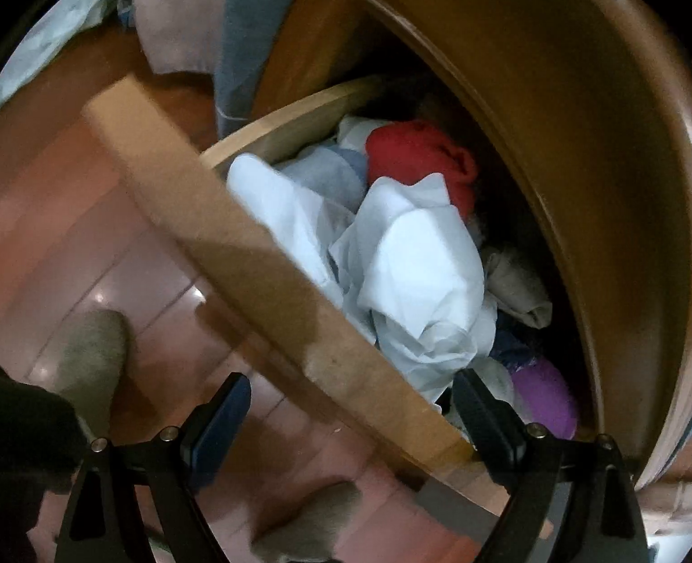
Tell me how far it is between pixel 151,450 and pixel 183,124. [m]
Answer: ~0.531 metres
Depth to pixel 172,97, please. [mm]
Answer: ~377 millimetres
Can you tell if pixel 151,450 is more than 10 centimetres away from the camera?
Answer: No
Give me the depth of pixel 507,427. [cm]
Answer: ~7.1 centimetres
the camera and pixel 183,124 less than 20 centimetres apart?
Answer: No
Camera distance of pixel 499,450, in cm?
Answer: ~6.9 centimetres
